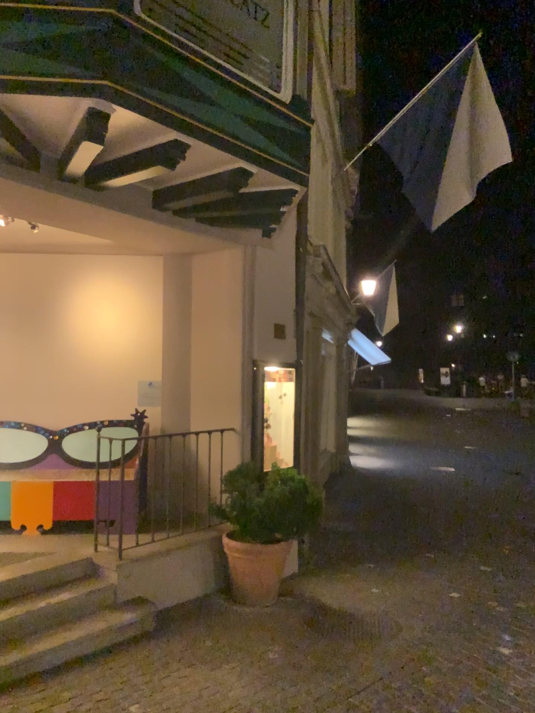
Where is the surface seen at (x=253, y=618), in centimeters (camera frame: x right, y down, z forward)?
(-9, 191, 421)

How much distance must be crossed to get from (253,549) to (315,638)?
826 millimetres

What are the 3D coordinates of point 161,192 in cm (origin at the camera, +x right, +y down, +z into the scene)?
(-71, -107, 405)

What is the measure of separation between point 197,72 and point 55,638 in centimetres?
345

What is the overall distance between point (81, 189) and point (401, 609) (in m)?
3.77

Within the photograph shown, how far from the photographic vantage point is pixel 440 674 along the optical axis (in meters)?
3.53

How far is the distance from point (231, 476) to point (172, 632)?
3.99 ft

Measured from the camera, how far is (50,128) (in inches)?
129

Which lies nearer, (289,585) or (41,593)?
(41,593)

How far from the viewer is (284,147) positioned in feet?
13.5

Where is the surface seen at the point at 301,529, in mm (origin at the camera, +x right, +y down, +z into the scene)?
(274, 1431, 4715)

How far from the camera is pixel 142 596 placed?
13.9 feet

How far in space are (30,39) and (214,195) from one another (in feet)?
5.02

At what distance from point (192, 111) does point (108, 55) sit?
0.55m

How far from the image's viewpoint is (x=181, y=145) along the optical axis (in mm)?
3482

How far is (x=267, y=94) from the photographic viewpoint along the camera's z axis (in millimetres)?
3924

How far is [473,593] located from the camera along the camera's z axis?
4855 millimetres

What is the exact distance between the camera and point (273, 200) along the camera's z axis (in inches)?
175

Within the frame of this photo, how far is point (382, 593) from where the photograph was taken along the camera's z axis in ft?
15.6
